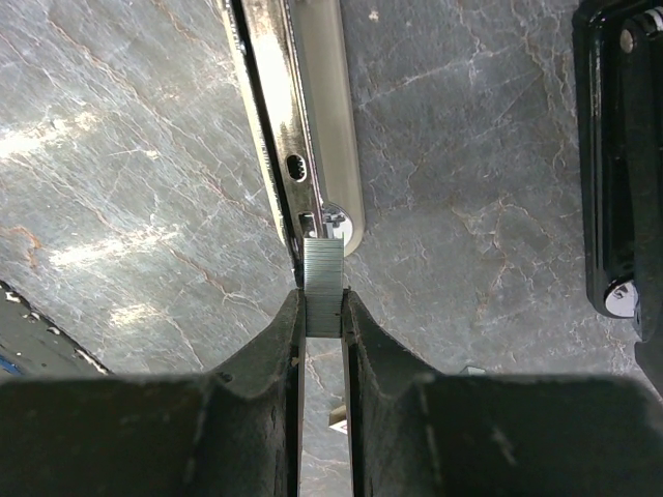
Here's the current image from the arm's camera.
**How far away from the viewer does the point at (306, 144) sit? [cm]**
12 cm

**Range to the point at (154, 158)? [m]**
0.16 m

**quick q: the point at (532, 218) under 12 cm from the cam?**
No

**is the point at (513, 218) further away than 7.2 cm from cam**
Yes

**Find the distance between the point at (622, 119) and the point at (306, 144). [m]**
0.10 m

